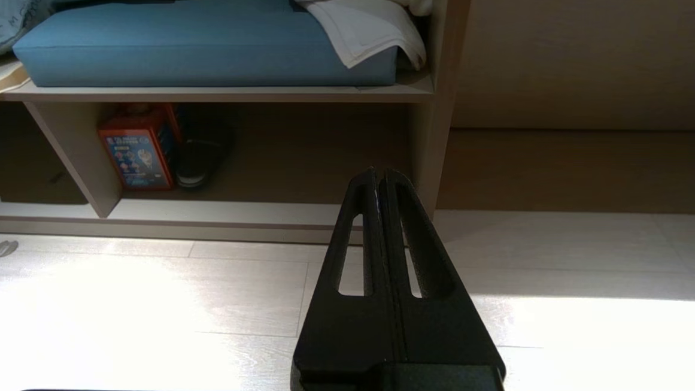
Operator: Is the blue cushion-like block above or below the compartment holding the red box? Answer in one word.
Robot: Above
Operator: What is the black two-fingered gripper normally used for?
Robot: It is used for grasping and holding objects.
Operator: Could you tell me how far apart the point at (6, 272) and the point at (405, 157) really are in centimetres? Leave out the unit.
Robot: 108.8
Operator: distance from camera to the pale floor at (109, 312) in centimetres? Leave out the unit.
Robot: 88.7
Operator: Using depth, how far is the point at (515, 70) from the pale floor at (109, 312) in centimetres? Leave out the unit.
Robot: 128.5
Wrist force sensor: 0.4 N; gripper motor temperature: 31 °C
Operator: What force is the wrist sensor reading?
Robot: The wrist force sensor reads 0.4 N.
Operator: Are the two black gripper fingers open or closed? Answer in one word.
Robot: Closed
